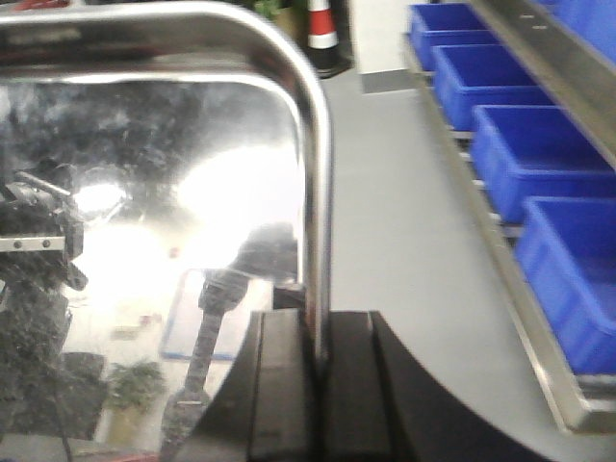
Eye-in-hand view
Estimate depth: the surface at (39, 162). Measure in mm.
170 mm.
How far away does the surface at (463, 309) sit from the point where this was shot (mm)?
1318 mm.
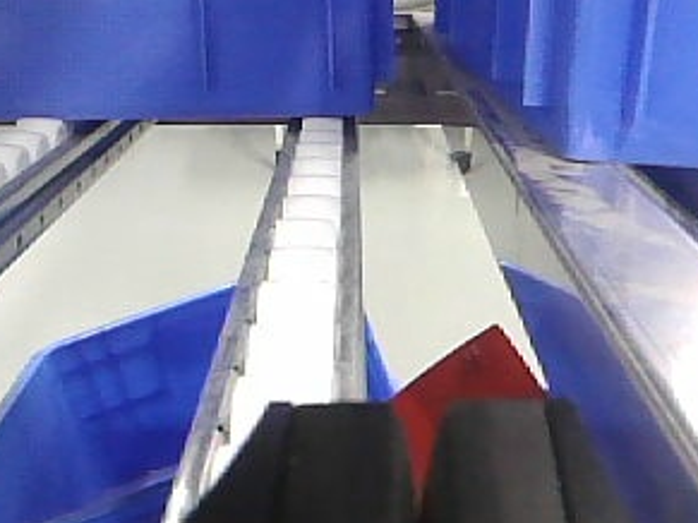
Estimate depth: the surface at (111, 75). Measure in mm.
623 mm.
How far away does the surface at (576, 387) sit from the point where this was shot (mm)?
303 mm.
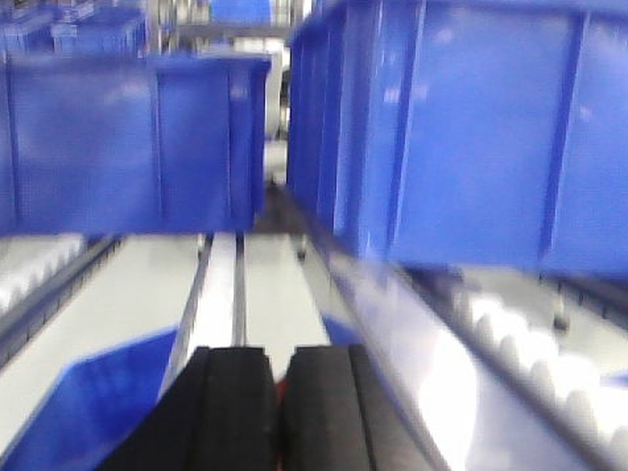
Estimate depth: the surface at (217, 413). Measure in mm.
91 mm.
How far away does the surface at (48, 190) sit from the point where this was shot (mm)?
594 mm.
